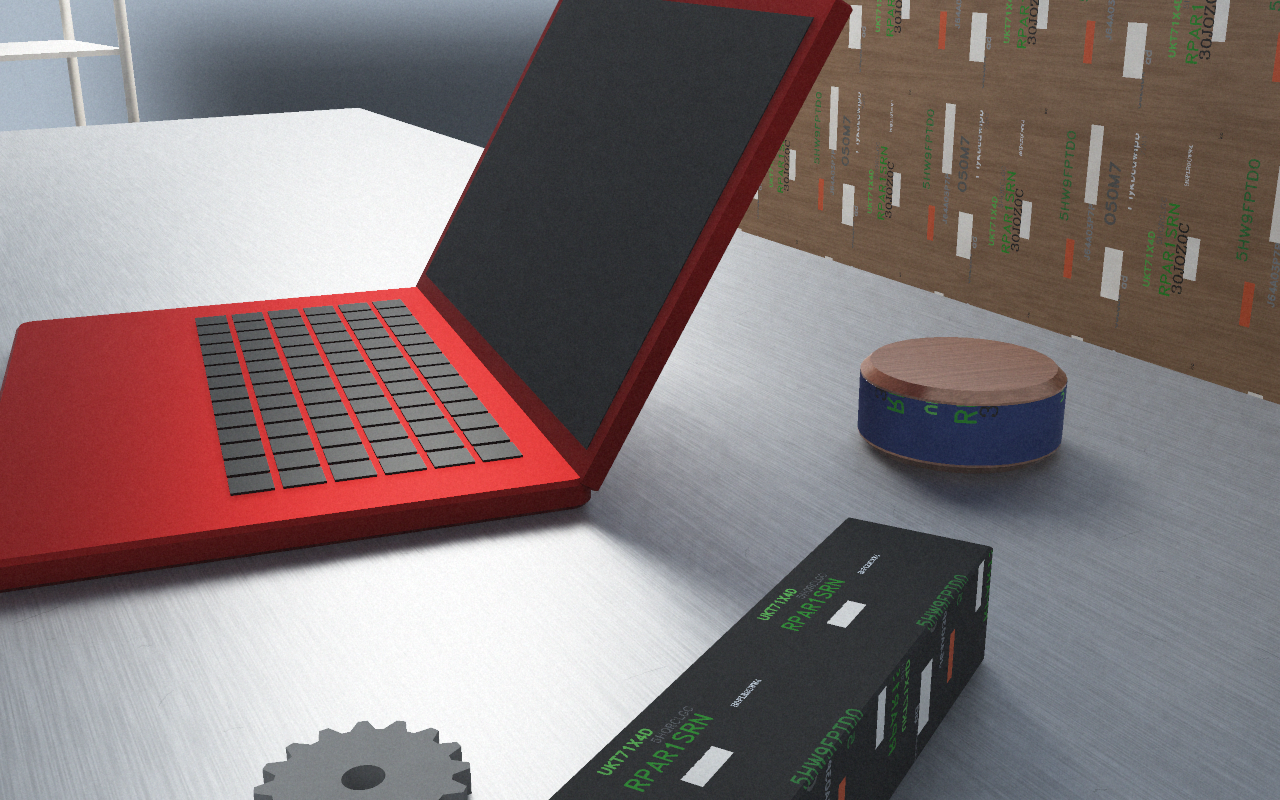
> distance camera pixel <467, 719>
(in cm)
38.3 cm
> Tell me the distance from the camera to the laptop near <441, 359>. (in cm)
66.4 cm
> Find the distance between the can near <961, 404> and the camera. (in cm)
54.1 cm
